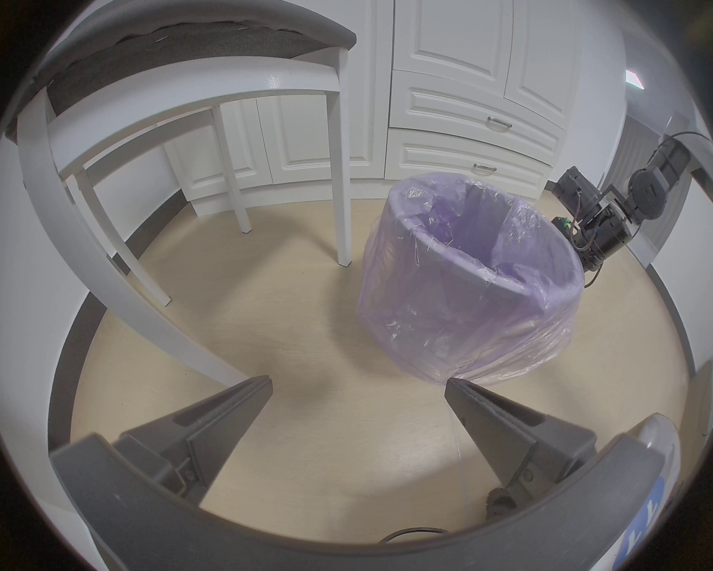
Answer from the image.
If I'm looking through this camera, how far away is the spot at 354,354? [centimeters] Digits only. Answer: 32.5
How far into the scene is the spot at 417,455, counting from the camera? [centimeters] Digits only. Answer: 21.7
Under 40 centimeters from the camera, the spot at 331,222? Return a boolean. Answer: false
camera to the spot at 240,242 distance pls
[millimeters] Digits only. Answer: 537
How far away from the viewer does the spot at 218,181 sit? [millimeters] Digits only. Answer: 567
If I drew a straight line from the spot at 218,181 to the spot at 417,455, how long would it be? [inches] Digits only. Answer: 37.2
